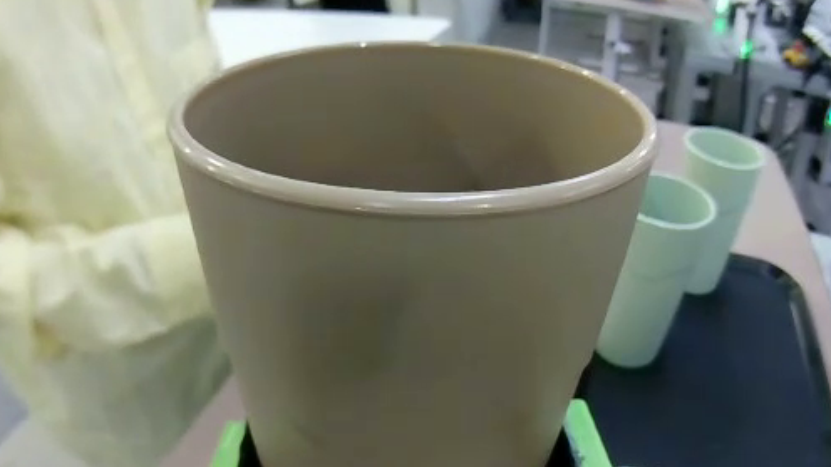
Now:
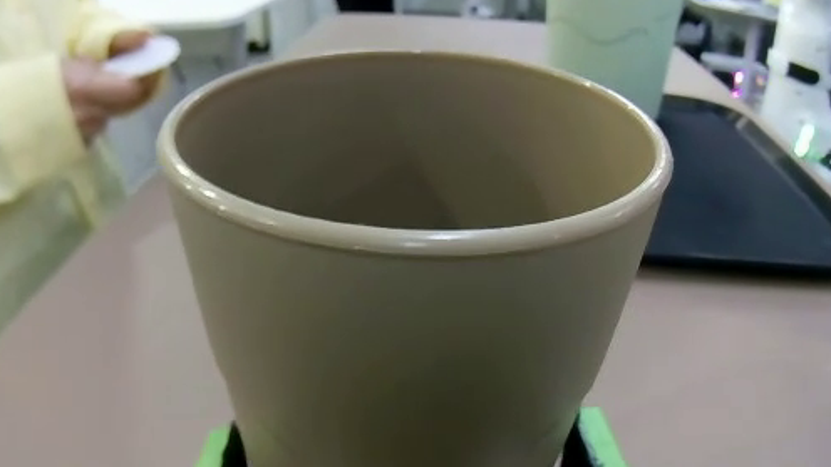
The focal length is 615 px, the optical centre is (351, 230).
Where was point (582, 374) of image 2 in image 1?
on the gripper
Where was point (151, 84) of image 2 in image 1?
hidden
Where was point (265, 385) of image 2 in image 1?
on the gripper
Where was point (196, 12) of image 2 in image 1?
hidden
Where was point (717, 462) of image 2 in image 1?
out of view
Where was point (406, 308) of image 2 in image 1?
on the gripper
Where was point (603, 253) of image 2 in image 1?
on the gripper
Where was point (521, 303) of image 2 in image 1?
on the gripper
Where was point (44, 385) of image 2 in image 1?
out of view
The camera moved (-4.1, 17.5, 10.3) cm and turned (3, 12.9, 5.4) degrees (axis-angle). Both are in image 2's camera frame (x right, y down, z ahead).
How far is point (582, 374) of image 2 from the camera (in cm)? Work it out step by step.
Match in image 1: it moves with the camera, so can't triangulate
Estimated depth ~ 9.5 cm
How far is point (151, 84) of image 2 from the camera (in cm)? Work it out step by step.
Match in image 1: hidden, so can't triangulate
Estimated depth ~ 48.1 cm
